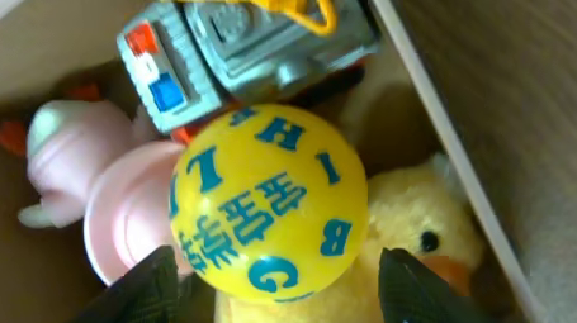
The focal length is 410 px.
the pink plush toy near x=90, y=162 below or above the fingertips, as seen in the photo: above
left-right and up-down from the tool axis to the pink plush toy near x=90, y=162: left 8.4 cm, down 2.0 cm
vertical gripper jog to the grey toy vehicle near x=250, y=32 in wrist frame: up 4.3 cm
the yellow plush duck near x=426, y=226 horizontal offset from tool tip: right 4.9 cm
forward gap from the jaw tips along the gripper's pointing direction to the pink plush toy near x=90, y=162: 8.1 cm
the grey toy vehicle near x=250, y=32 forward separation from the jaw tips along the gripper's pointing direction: 5.0 cm
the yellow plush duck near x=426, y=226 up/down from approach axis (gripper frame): down 2.2 cm
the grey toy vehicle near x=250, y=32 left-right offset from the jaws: left 1.0 cm
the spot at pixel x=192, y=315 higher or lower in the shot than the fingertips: lower
